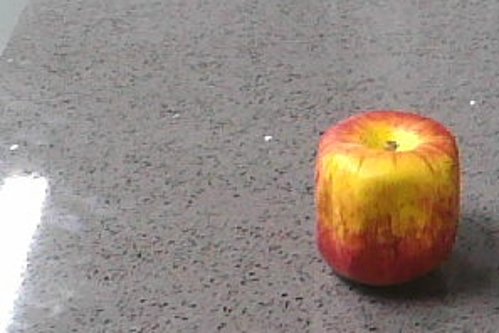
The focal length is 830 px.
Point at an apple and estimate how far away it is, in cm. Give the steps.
Location: (387, 197)
Edge pixels: (388, 111), (388, 285)
Size in the image = 285 - 111 = 174 px
True size ~ 7.8 cm
Depth = focal length * true size / size in the image = 830 * 7.8 / 174 = 37.2 cm
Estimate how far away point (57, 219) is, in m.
0.430
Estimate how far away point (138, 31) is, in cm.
60.2
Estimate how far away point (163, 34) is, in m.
0.595
